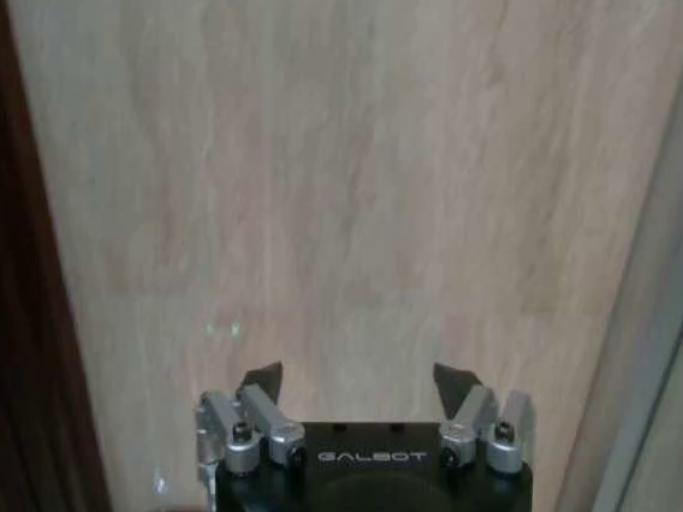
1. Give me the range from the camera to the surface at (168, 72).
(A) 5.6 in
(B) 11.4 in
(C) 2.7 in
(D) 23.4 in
(B)
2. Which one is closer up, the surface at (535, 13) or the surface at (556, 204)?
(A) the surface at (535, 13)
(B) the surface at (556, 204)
(A)
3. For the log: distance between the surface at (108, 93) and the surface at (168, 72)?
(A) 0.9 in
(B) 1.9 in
(B)
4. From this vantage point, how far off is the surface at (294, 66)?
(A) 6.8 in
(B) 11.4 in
(B)
